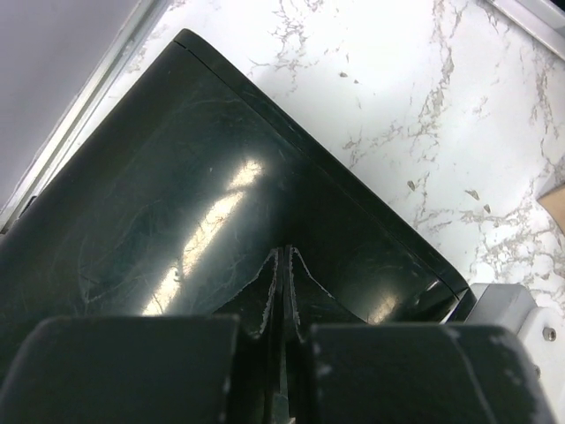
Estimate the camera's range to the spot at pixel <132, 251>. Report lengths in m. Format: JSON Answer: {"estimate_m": 0.165}
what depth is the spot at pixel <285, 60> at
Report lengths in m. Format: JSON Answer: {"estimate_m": 0.329}
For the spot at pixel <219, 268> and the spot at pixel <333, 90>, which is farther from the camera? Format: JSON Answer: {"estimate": "spot at pixel <333, 90>"}
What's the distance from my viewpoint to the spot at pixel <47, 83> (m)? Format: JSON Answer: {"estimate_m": 0.328}
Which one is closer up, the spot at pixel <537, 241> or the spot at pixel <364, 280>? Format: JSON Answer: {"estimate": "spot at pixel <364, 280>"}
